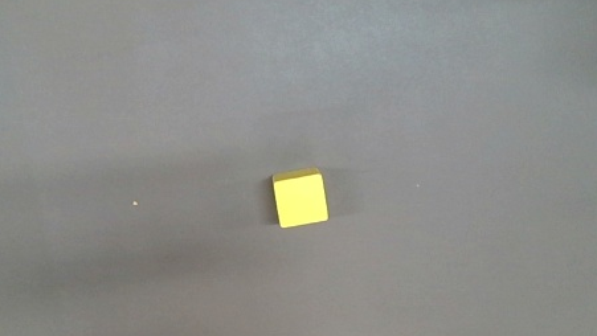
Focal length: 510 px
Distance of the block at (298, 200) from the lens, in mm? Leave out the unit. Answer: 541
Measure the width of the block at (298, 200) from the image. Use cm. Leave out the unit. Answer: 5.4
